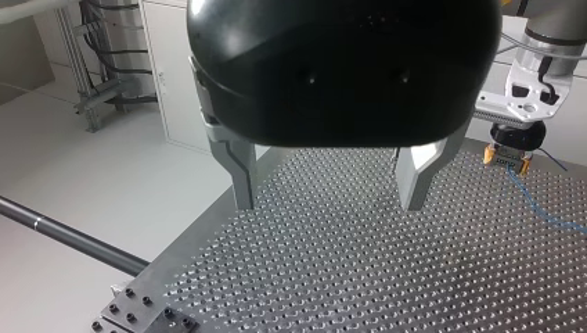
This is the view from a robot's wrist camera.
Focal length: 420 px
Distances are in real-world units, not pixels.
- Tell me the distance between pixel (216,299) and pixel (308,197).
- Approximately 10.3 in.
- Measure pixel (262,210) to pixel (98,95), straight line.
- Approximately 71.3 in.
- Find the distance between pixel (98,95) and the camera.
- Approximately 86.1 in.
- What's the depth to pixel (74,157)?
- Approximately 81.7 in.
